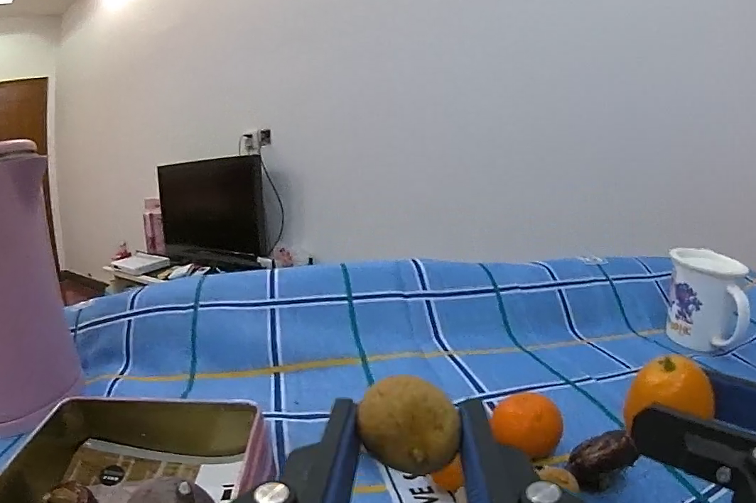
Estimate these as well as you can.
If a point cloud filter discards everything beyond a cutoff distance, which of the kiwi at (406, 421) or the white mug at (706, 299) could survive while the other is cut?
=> the kiwi
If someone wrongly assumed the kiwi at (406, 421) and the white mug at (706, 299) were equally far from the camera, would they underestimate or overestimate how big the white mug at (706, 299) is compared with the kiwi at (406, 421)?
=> underestimate
